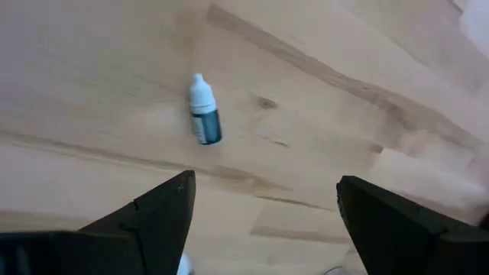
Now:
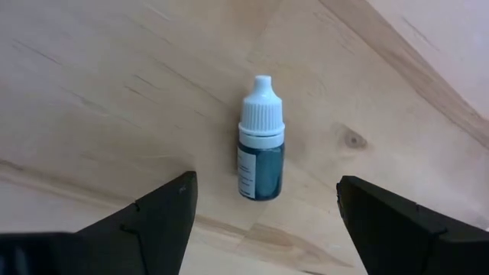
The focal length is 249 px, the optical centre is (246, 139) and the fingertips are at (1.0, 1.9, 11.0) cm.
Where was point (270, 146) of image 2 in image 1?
[208, 111]
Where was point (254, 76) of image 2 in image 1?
[192, 74]
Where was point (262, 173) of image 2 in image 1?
[208, 128]
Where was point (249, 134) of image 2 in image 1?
[195, 107]
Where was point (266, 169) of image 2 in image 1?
[209, 125]
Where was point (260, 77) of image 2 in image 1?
[196, 74]
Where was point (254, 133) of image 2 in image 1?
[198, 105]
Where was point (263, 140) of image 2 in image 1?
[204, 108]
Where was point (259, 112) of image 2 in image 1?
[199, 94]
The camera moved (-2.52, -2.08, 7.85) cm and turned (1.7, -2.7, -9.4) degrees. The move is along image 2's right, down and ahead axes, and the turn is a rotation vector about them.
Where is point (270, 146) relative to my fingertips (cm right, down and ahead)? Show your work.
Match in image 1: (208, 111)
Lens distortion: small
With the camera's turn undone = (208, 111) rotated by (-1.7, 2.7, 9.4) degrees = (224, 114)
Shift in x = 224 − 270 = -46 px
Pixels from centre = 224 − 246 = -22 px
Depth = (focal length × move right − pixels from centre × move ahead) ÷ shift = (249 × (-2.52) − (-22) × 7.85) ÷ (-46) = (-627.48 − (-172.7)) ÷ (-46) = -454.78 ÷ (-46) = 9.9 cm
Right of the camera = (x − centre x) × depth ÷ focal length = (270 − 246) × 9.9 ÷ 249 = 1.0 cm
Down from the camera = (y − centre y) × depth ÷ focal length = (146 − 139) × 9.9 ÷ 249 = 0.3 cm
Offset = (right, down, depth) − fingertips = (1.0, 0.3, 9.9) − (1.0, 1.9, 11.0) = (0.0, -1.6, -1.1) cm
Would closing now pinch that exact spot? no
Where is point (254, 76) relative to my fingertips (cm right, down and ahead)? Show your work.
Match in image 1: (192, 74)
Lens distortion: small
With the camera's turn undone = (192, 74) rotated by (-1.7, 2.7, 9.4) degrees = (215, 75)
Shift in x = 215 − 254 = -39 px
Pixels from centre = 215 − 246 = -31 px
Depth = (focal length × move right − pixels from centre × move ahead) ÷ shift = (249 × (-2.52) − (-31) × 7.85) ÷ (-39) = (-627.48 − (-243.35)) ÷ (-39) = -384.13 ÷ (-39) = 9.8 cm
Right of the camera = (x − centre x) × depth ÷ focal length = (254 − 246) × 9.8 ÷ 249 = 0.3 cm
Down from the camera = (y − centre y) × depth ÷ focal length = (76 − 139) × 9.8 ÷ 249 = -2.5 cm
Offset = (right, down, depth) − fingertips = (0.3, -2.5, 9.8) − (1.0, 1.9, 11.0) = (-0.7, -4.4, -1.2) cm
Would closing now pinch that exact spot? no
